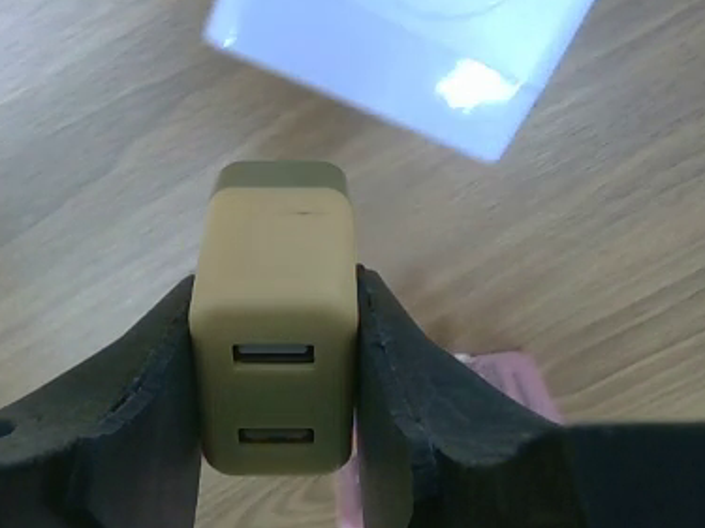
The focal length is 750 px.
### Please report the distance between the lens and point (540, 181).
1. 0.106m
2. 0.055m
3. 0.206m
3. 0.206m

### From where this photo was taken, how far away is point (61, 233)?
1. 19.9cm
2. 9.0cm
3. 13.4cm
1. 19.9cm

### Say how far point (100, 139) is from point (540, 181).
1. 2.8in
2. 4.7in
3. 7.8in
2. 4.7in

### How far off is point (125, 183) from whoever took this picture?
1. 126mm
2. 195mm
2. 195mm

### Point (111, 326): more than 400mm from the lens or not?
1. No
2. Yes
1. No

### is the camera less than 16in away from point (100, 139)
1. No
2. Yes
2. Yes

